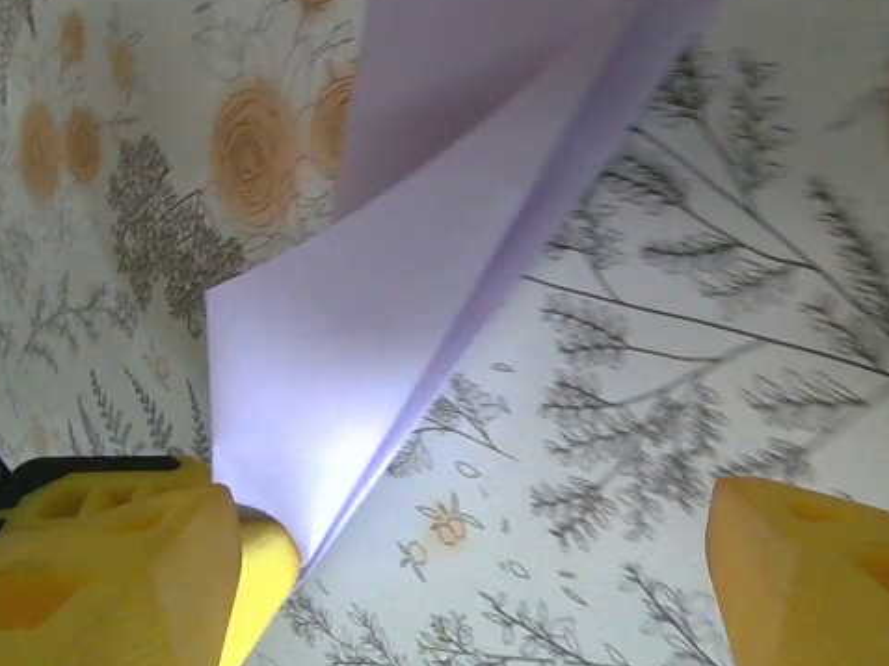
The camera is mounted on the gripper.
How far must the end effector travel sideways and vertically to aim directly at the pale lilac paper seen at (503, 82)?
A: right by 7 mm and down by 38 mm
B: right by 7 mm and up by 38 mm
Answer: B
